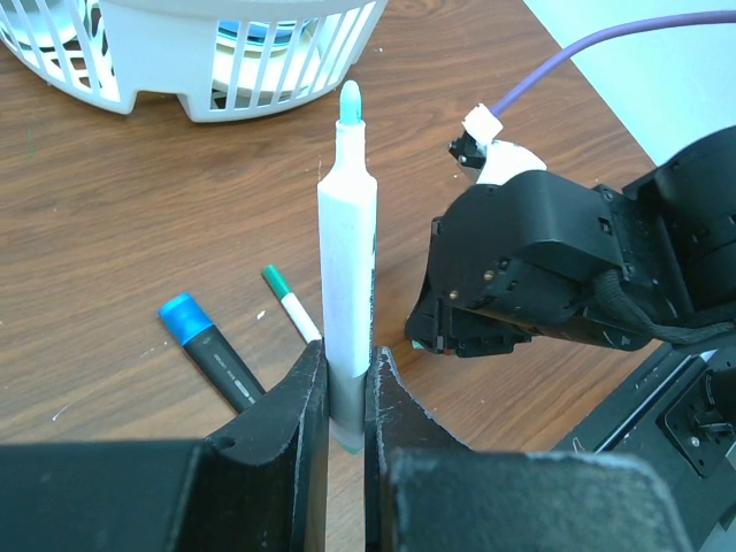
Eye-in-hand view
### Report the depth value at the surface at 315,139.
0.459 metres

### Report the depth value at the surface at 680,71.
0.662 metres

### Report the depth value at the surface at 658,239.
0.205 metres

### Report the depth value at the surface at 623,435.
0.444 metres

### Report the depth value at the surface at 212,217.
0.383 metres

